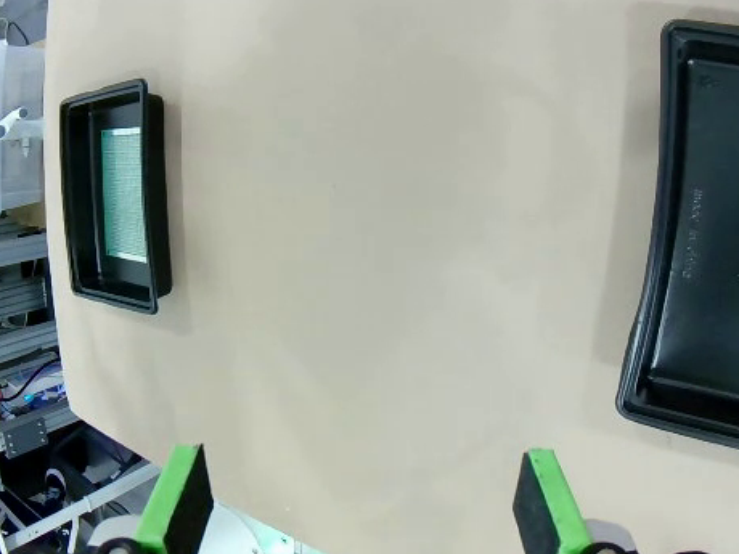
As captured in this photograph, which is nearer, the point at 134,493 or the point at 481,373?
the point at 481,373

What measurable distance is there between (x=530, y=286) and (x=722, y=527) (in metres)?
0.18

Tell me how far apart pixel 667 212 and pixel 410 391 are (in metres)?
0.20

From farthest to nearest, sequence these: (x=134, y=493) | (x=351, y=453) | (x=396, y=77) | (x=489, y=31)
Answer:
1. (x=134, y=493)
2. (x=351, y=453)
3. (x=396, y=77)
4. (x=489, y=31)

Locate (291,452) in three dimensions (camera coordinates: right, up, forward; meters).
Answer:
(-0.060, -0.136, 0.430)

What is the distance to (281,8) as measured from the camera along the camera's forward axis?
0.36m

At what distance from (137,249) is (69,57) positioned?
0.743ft

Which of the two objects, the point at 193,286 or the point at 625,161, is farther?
the point at 193,286

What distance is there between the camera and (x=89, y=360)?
0.58 m

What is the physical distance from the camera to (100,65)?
478mm

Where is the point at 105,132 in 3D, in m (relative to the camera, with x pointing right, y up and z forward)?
(-0.244, 0.137, 0.484)

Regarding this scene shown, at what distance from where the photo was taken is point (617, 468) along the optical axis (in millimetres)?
295

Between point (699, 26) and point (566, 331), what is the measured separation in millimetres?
173

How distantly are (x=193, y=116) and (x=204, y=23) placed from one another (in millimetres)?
74

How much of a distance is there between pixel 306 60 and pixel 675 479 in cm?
34.2

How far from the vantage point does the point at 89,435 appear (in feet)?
7.76

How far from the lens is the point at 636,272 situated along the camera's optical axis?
27.5 cm

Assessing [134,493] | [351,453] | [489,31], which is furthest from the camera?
[134,493]

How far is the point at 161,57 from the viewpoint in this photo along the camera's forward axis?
1.413ft

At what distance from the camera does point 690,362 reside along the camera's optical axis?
0.26 metres

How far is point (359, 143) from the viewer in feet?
1.14

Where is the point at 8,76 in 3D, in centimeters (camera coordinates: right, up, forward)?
(-107.7, 61.8, 141.6)

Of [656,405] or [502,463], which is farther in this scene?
[502,463]
